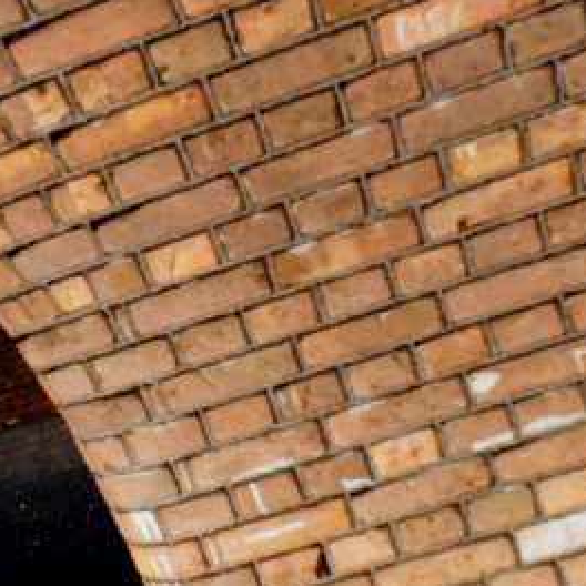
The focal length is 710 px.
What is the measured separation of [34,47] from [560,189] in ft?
3.39

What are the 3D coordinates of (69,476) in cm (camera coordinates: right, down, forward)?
(-218, 176, 672)

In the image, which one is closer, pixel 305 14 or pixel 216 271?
pixel 305 14

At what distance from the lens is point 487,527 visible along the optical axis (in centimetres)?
160

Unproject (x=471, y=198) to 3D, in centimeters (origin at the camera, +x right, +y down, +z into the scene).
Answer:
(35, -19, 144)

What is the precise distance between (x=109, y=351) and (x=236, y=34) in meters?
0.69

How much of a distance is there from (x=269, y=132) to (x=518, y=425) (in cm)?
81

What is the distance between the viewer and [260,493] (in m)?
1.57

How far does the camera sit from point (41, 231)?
4.52 feet

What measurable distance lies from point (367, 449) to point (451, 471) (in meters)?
0.19

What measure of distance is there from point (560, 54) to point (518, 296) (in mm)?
475

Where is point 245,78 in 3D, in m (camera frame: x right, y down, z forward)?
(-0.09, -0.39, 1.29)

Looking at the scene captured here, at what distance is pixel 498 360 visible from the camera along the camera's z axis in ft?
5.04

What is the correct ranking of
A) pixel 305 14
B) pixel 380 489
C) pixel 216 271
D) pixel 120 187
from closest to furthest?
pixel 305 14
pixel 120 187
pixel 216 271
pixel 380 489

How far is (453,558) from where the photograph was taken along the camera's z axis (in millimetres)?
1609

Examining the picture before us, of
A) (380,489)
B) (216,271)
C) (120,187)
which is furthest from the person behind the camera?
(380,489)

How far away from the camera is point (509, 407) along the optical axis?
5.11 feet

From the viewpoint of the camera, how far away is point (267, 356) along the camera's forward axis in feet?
4.95

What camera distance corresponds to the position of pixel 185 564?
5.26 ft

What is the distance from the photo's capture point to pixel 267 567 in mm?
1600

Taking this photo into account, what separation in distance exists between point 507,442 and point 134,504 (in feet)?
2.73

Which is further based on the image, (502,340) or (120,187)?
(502,340)
